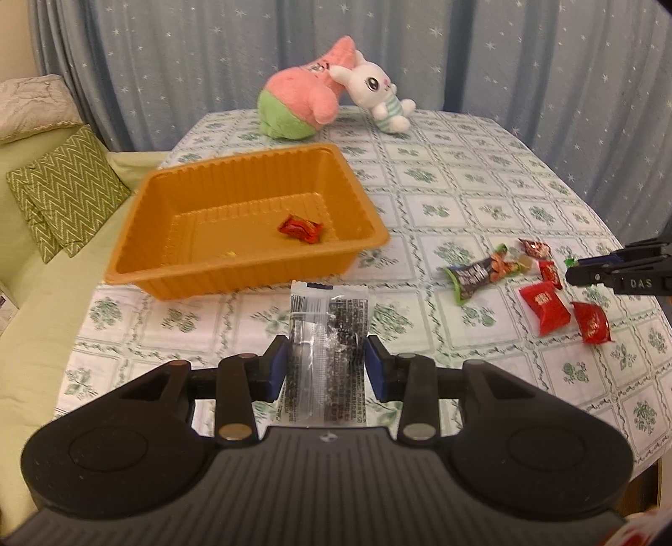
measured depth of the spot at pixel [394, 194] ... 0.439m
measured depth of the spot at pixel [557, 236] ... 0.395m
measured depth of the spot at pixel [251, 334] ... 0.282m
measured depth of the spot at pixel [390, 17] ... 0.625m
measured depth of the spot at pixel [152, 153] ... 0.929m
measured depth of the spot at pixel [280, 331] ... 0.286m
